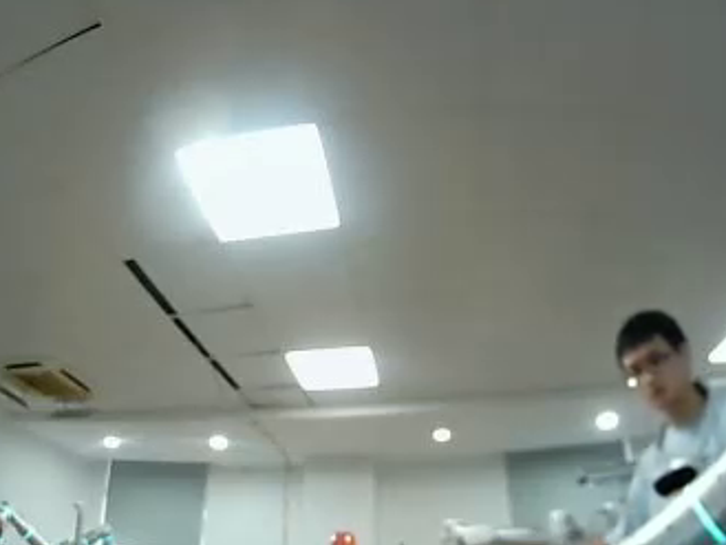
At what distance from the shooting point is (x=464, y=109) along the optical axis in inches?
67.07

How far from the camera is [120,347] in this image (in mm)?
3064

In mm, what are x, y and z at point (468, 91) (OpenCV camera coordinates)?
(392, -687, 1632)

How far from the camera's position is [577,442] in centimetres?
482.7

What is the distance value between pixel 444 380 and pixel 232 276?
6.489ft

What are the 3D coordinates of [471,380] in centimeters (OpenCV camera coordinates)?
(88.4, 85.9, 365.8)

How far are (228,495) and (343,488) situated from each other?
1428 mm

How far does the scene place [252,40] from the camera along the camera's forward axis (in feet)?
4.72

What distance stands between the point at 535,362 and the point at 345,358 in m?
1.49

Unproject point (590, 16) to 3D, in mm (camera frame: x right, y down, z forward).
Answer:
(776, -926, 1313)

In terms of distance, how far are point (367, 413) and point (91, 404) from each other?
8.949 ft

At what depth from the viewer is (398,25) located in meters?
1.42

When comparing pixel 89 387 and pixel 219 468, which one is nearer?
pixel 89 387

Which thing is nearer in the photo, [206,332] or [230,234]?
[230,234]

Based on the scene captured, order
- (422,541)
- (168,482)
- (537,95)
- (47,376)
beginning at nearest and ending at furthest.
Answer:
(537,95)
(47,376)
(422,541)
(168,482)

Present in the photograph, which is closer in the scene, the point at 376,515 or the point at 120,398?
the point at 120,398

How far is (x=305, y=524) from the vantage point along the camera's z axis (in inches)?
182.10

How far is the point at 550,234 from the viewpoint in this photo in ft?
7.46

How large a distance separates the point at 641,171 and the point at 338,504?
446.3 centimetres

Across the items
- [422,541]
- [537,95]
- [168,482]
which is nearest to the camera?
[537,95]

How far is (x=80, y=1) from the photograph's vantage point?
118.3 cm

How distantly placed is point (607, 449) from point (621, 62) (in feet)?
15.86

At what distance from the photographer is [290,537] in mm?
4550
